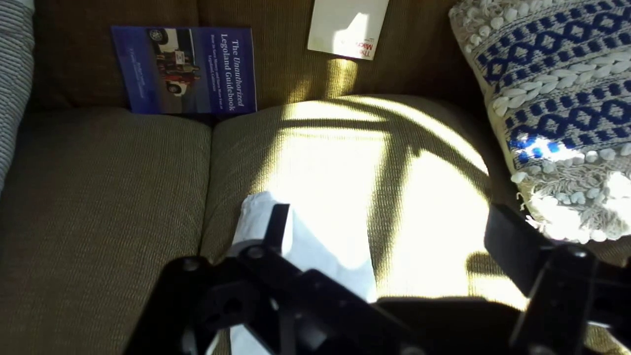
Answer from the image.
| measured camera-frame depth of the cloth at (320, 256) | 46.5 cm |
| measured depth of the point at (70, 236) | 47.6 cm |
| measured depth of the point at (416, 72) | 68.5 cm |
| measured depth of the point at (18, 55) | 52.4 cm |
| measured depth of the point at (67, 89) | 65.2 cm |
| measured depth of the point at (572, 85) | 51.5 cm |
